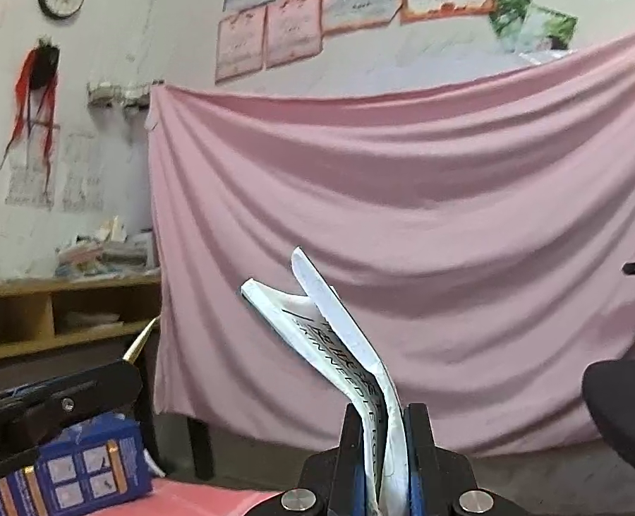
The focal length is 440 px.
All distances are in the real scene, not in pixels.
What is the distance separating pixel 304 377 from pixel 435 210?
552mm

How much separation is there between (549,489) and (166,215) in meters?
1.360

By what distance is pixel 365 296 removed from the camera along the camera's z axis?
107.4cm

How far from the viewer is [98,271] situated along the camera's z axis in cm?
112.3

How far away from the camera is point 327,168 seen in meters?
1.141

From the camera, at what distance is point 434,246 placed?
1015 millimetres

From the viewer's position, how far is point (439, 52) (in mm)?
1077

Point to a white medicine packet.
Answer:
(345,342)

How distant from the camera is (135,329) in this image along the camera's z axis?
1.165 m

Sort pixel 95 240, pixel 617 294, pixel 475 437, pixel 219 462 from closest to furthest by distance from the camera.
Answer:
pixel 617 294 → pixel 475 437 → pixel 95 240 → pixel 219 462

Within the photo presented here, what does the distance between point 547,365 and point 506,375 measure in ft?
0.342

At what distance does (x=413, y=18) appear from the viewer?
1110 millimetres

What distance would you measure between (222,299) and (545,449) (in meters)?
0.952

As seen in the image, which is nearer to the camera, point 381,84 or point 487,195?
point 487,195

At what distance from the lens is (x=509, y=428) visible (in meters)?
0.893

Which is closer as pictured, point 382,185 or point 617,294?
point 617,294

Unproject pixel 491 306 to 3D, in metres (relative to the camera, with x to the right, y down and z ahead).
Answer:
(0.407, 0.111, 0.958)

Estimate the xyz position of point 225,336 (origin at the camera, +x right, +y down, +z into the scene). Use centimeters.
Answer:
(-26.5, 21.7, 120.2)
